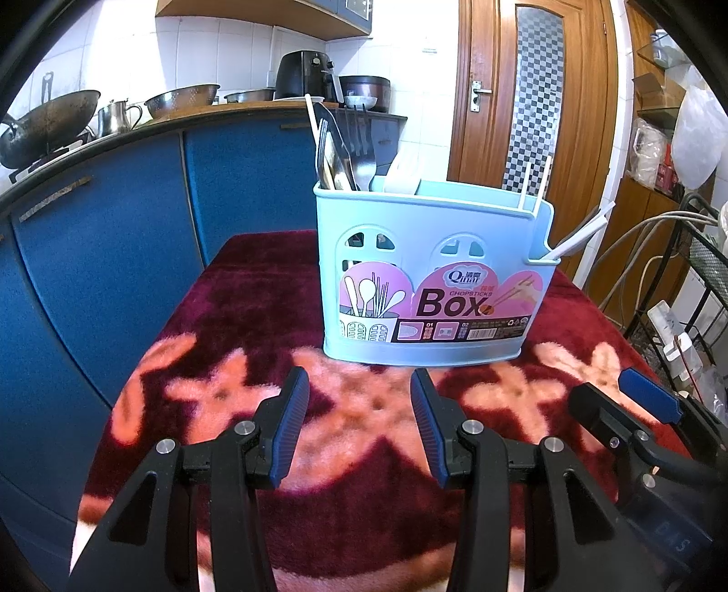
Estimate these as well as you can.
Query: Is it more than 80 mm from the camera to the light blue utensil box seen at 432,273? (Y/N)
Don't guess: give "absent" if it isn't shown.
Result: Y
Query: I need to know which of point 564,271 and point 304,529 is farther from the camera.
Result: point 564,271
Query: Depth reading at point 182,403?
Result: 172 mm
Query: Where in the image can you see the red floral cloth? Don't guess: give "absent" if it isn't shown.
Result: 227,318
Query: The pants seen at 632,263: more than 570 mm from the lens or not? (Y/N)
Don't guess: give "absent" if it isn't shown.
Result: absent
